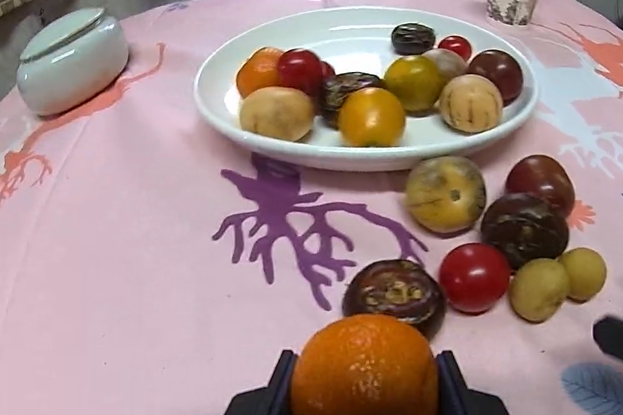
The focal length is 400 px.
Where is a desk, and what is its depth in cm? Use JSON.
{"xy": [108, 301], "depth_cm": 17.6}
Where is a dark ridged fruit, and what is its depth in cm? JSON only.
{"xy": [395, 296], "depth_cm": 15.8}
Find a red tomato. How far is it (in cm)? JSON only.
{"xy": [473, 269], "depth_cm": 16.4}
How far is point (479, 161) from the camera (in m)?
0.238
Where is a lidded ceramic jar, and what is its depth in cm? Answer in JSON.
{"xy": [73, 63], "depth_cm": 27.6}
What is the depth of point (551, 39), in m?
0.366
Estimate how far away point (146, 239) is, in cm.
19.9
